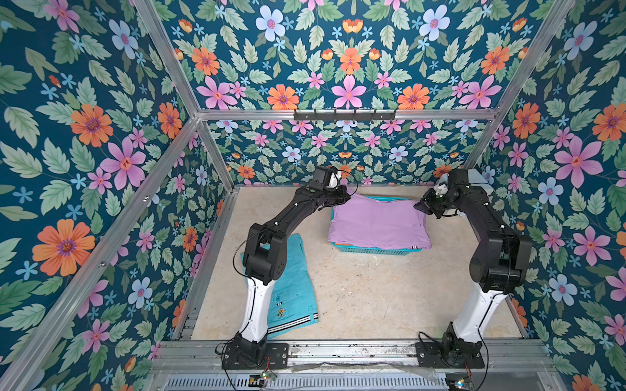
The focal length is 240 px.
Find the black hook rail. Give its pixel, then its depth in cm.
(315, 116), 94.3 cm
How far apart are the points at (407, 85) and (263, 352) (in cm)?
100.9
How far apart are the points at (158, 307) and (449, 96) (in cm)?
127.3
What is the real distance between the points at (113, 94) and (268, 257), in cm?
59.0
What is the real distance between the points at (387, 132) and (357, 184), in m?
0.32
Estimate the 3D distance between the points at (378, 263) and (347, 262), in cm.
12.3
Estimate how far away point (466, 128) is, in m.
1.02
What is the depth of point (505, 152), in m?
0.94
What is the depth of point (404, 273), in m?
0.93
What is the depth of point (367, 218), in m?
0.98
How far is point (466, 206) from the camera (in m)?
0.68
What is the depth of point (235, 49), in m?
0.79
